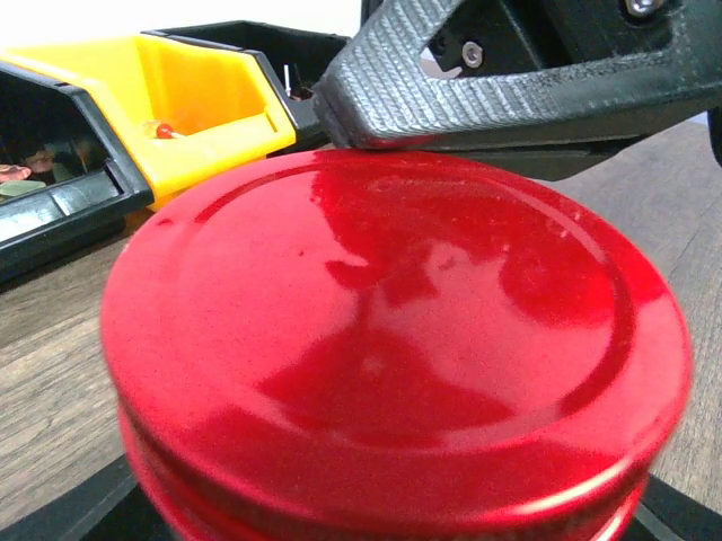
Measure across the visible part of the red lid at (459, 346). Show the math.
True span: about 6.4 cm
Endpoints: (103, 346), (690, 346)
Span in the image = 690 - 103 = 587 px
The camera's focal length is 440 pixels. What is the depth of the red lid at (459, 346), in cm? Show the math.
Depth = focal length * true span / span in the image = 440 * 6.4 / 587 = 4.8 cm
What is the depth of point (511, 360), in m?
0.05
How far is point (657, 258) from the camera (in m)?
0.25
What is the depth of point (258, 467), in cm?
3.8
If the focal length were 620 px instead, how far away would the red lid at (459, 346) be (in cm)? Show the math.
Depth = focal length * true span / span in the image = 620 * 6.4 / 587 = 6.8 cm
